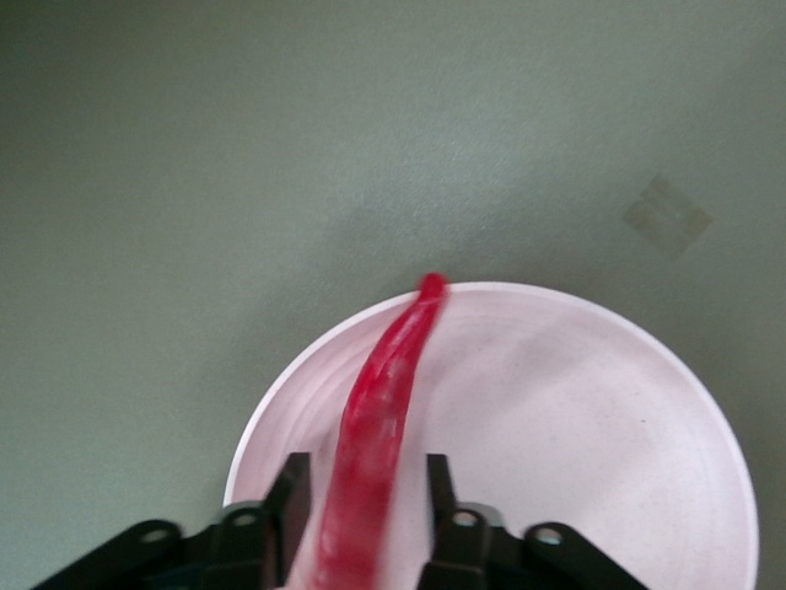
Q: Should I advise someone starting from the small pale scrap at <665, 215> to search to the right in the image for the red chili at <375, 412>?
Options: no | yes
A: no
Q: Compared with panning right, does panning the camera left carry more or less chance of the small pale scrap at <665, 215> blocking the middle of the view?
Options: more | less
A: less
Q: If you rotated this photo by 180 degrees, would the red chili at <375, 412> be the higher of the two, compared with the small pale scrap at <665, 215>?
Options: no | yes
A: yes
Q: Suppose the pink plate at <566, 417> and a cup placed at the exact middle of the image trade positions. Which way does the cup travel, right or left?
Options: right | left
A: right
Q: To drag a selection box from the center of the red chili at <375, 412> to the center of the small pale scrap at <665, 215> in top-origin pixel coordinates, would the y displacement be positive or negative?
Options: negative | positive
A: negative
